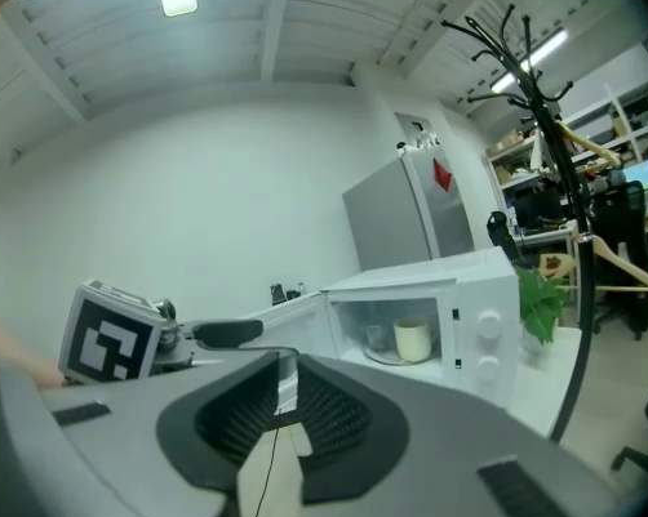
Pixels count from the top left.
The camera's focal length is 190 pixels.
Question: Identify the one closer to the camera: point (261, 187) or the cup @ (409, 338). Answer in JSON.
Answer: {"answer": "cup @ (409, 338)"}

Question: How far back from point (181, 177) is point (258, 84) along the optical axis? [millimetres] Answer in JSON.
Answer: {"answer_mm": 269}

Question: Estimate how far point (136, 223) lies from the cup @ (409, 338) in the physical scene. [millimetres] Answer in JSON.
Answer: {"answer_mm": 1469}

Question: What's the length of the vector from point (258, 84) to point (177, 142)? [millimetres] Answer in JSON.
Answer: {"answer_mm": 878}

Question: How distant is point (363, 138) from point (173, 116)? [millimetres] Answer in JSON.
Answer: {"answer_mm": 1541}

Question: Can you tell how far point (363, 138) is from the camera? [millimetres] Answer in JSON.
Answer: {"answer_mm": 1521}

Question: How far is point (181, 177) to point (261, 187)? [millimetres] Answer in JSON.
Answer: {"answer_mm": 541}

Question: How far does point (177, 142) lie from the point of view of this shot? [millimetres] Answer in JSON.
Answer: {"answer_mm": 990}

